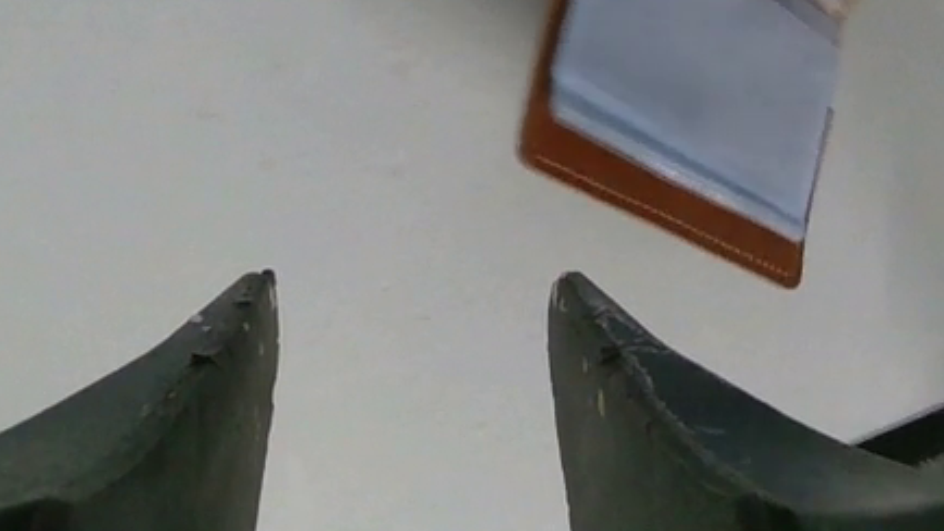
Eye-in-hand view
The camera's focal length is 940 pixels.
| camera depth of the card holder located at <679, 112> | 0.24 m |
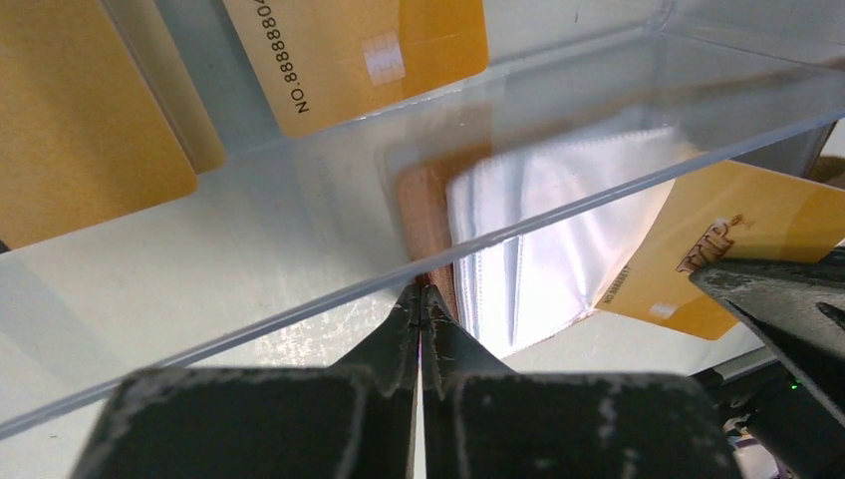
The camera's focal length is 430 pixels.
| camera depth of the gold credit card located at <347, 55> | 0.09 m |
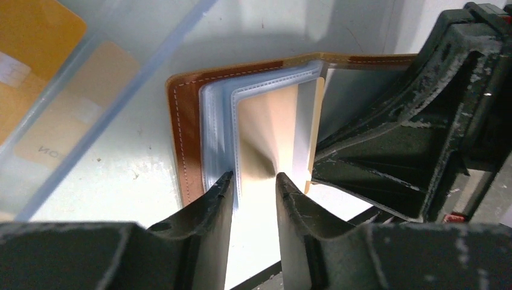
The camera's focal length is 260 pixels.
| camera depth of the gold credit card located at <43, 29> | 0.08 m |
